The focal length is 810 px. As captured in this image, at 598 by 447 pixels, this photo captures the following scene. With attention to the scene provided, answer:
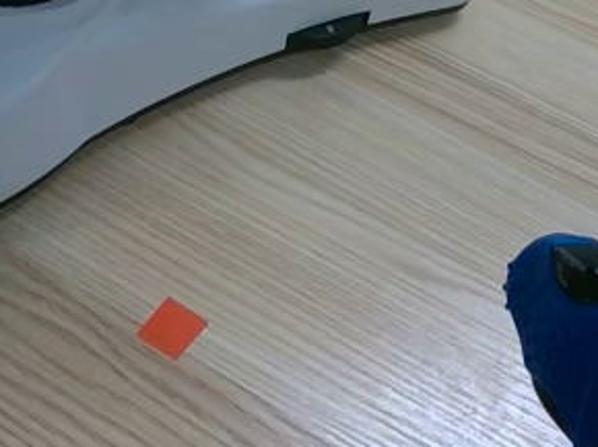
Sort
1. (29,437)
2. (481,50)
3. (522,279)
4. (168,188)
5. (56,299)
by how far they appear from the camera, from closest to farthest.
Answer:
1. (522,279)
2. (29,437)
3. (56,299)
4. (168,188)
5. (481,50)

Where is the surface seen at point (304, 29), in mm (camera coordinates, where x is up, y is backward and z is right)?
(86, -359, 2)

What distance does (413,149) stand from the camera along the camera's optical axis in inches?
14.27

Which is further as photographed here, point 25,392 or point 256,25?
point 256,25

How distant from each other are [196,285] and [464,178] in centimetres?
12.8

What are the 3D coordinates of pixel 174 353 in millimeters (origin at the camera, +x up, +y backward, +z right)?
(-48, -300, -46)

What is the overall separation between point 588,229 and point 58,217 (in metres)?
0.22

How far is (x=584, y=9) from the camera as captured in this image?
42.3 cm

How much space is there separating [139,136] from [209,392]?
0.391 feet

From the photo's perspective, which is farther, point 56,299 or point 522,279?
point 56,299

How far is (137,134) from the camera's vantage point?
35.0 centimetres

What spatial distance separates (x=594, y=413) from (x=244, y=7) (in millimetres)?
261

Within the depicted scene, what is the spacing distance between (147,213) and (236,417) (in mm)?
93

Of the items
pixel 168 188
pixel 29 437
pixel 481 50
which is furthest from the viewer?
pixel 481 50

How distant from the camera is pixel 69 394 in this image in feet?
0.94

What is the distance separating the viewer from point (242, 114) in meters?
0.36

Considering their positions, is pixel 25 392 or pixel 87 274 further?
pixel 87 274

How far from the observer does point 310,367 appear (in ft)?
0.99

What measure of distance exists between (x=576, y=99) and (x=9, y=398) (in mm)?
286

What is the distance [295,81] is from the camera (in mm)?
376

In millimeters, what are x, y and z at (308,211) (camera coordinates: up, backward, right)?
(5, -339, 4)

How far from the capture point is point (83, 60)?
0.964 feet

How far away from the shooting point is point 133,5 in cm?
30.1
